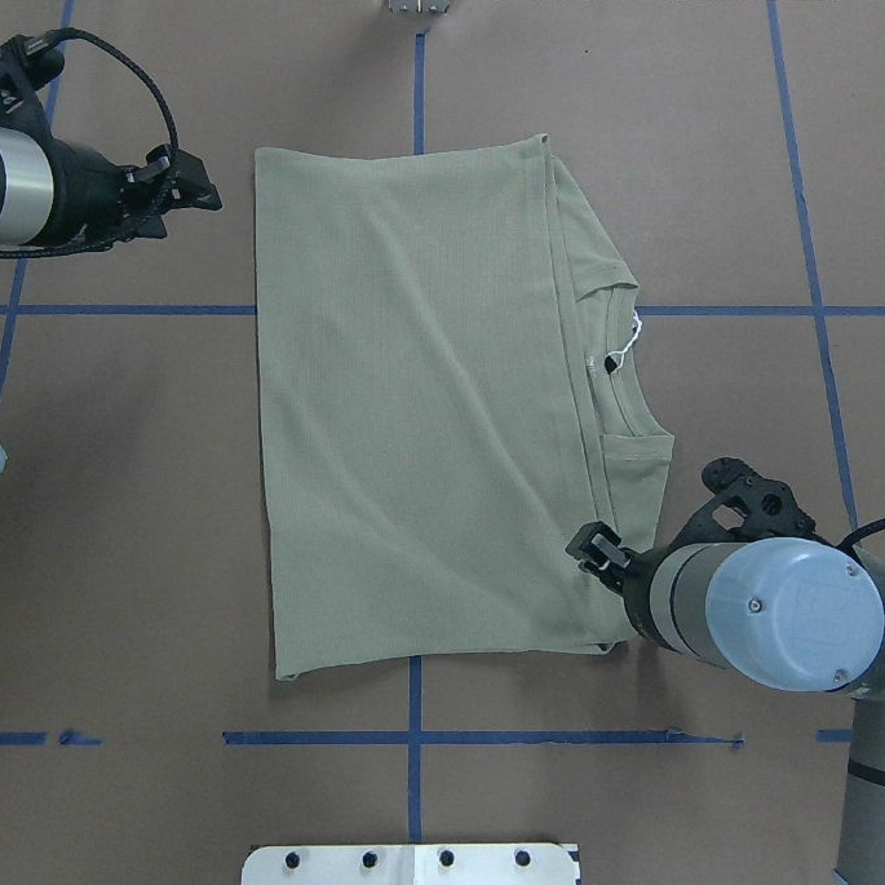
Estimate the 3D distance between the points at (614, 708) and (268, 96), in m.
0.721
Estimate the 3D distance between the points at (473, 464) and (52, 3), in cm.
72.8
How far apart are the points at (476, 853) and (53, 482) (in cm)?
49.1
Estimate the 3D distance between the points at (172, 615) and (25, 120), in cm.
41.8
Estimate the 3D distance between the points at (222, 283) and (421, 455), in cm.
27.2
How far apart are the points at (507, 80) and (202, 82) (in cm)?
33.5
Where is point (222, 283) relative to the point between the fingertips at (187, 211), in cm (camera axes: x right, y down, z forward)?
-0.2, 4.2, 13.4
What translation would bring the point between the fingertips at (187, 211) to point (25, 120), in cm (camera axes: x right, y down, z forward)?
-7.1, -2.9, -14.7
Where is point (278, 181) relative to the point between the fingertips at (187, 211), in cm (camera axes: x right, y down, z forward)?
4.8, -6.8, 16.0
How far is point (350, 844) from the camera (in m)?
0.717
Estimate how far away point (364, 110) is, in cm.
98.3
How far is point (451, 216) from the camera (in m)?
0.931
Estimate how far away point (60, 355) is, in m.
0.876
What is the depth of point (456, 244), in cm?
91.7
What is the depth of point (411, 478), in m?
0.826
